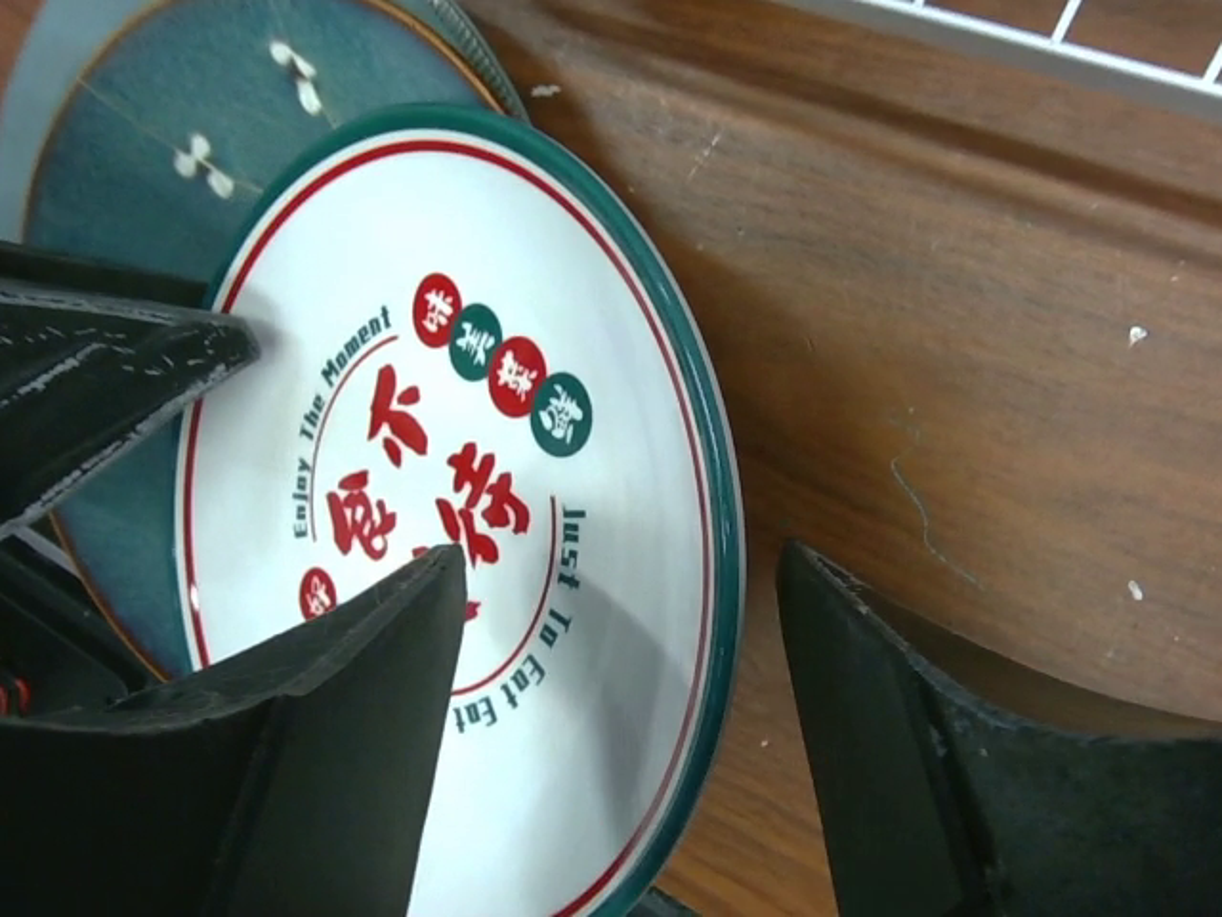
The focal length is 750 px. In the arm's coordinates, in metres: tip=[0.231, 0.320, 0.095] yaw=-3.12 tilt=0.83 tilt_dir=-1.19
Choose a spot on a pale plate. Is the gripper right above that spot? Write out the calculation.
Pale plate: at (482, 377)
Spot straight below the gripper: (625, 557)
Gap right in the picture ≈ -0.041 m
Gap up in the picture ≈ 0.036 m
Picture right, in the arm's axes = (cos(yaw), sin(yaw)) = (cos(-3.12), sin(-3.12)) = (-1.000, -0.022)
Picture up, in the arm's axes = (-sin(yaw), cos(yaw)) = (0.022, -1.000)
Move = gap right × picture right + gap up × picture up = -0.041 × (-1.000, -0.022) + 0.036 × (0.022, -1.000) = (0.042, -0.035) m
Target = tip + move = (0.231, 0.320) + (0.042, -0.035) = (0.273, 0.285) m
Distance to move = √(0.042² + (-0.035)²) = 0.055 m
Lined up (within 0.02 m)? 0.055 ≥ 0.02, so no
